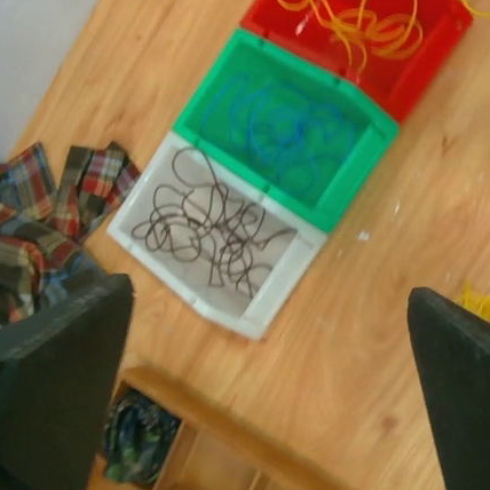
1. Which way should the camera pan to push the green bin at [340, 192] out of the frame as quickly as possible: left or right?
left
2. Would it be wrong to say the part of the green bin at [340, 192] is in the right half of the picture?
no
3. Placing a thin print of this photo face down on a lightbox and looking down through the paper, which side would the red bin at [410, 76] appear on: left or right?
left
